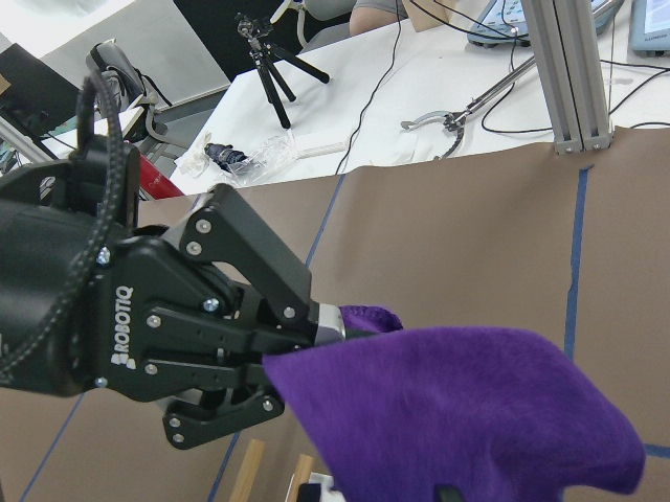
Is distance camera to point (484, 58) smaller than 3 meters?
Yes.
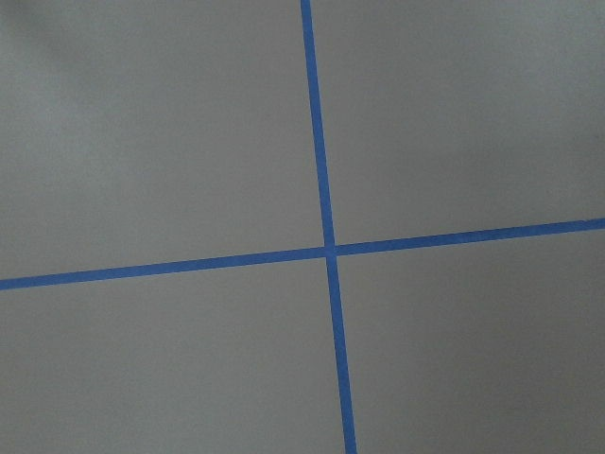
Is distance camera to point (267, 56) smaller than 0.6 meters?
Yes.
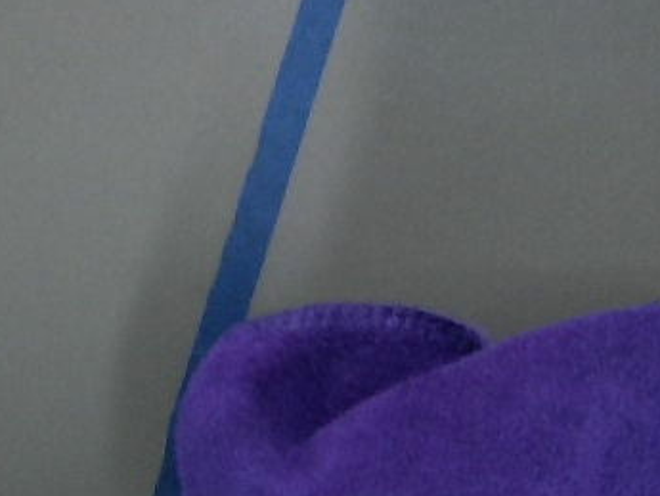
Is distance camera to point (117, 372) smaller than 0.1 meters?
No.
